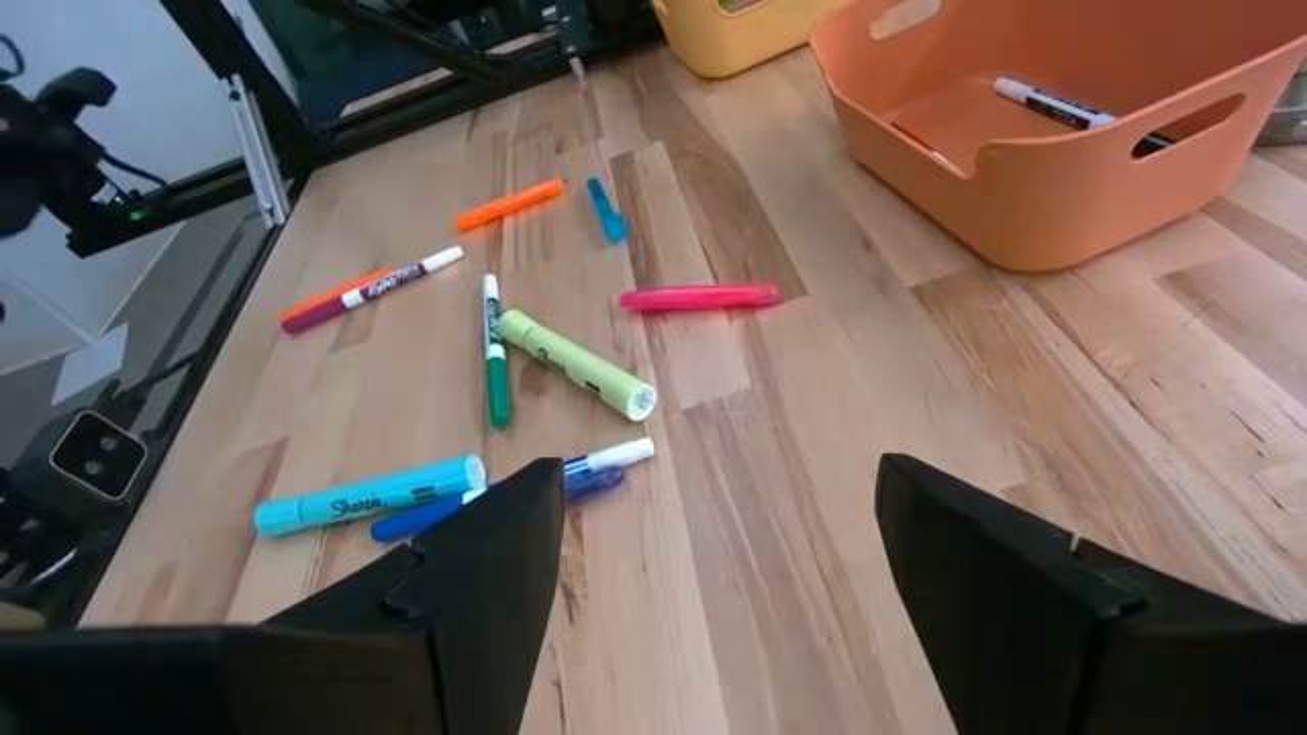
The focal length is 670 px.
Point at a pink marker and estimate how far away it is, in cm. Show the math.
Pixel: (742, 295)
Endpoints: (619, 301), (778, 294)
Size in pixels = sqrt((778 - 619)^2 + (301 - 294)^2) = 159 px
Real size ≈ 8.9 cm
Depth = focal length * real size / size in pixels = 670 * 8.9 / 159 = 37.5 cm
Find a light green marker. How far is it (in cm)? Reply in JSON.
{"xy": [623, 390], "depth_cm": 31.3}
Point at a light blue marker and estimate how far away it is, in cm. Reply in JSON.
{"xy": [405, 488], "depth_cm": 31.3}
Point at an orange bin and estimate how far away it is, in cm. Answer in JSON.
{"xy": [1046, 192], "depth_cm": 26.2}
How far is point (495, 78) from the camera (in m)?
0.685
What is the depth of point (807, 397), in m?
0.298
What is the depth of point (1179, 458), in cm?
23.1
